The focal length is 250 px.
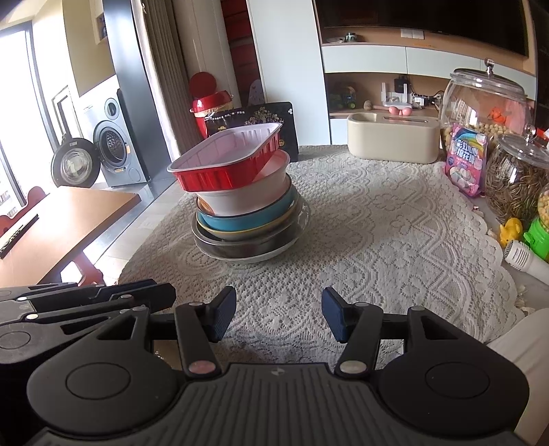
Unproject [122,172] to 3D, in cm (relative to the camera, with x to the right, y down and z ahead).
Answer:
(-136.3, -52.1, 191.4)

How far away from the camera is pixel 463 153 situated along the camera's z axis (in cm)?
43.5

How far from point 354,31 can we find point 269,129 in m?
1.69

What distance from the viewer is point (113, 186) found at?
2050 mm

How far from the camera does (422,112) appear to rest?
1.55 m

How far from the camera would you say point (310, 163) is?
25.17 inches

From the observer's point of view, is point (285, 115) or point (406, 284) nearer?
point (406, 284)

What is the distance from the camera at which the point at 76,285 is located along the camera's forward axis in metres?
0.14

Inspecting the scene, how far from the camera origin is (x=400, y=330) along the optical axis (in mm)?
84

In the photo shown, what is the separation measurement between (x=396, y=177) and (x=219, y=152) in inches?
14.98

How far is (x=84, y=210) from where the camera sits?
400 mm

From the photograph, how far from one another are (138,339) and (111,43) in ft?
7.07

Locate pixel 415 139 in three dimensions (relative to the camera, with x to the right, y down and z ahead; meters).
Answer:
(0.328, -0.219, 0.522)

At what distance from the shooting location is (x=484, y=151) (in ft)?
1.19

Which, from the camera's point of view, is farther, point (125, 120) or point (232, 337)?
point (125, 120)

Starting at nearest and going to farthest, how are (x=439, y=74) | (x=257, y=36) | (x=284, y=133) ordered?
(x=284, y=133) → (x=439, y=74) → (x=257, y=36)

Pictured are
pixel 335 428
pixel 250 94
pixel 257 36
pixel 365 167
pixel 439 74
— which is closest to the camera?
pixel 335 428

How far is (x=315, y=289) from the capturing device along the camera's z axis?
0.32 meters

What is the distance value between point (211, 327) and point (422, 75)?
2.24m

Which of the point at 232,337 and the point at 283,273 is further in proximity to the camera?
the point at 283,273

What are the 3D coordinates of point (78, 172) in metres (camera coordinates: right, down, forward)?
(-1.914, -0.568, 1.861)

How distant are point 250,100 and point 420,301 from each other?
81.75 inches

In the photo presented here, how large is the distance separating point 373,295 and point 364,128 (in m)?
0.43
